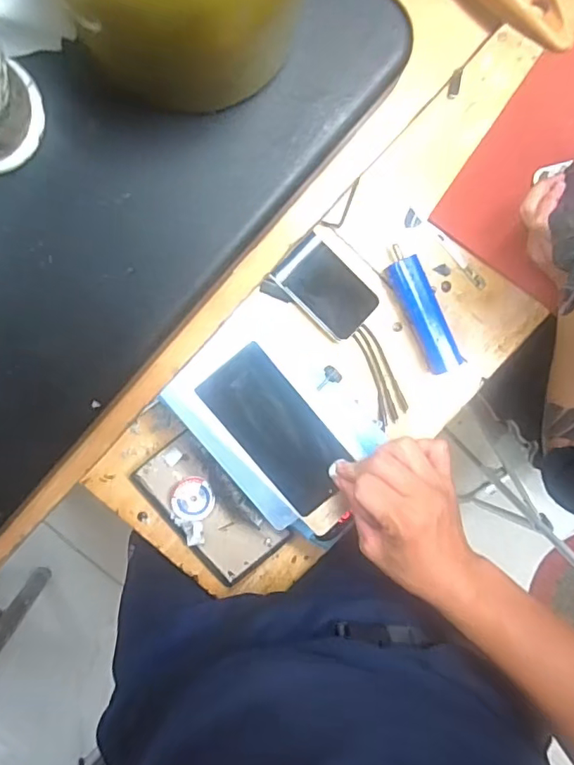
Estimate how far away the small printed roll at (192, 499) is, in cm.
59.7
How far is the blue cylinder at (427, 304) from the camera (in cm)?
58.9
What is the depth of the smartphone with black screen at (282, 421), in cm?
46.6
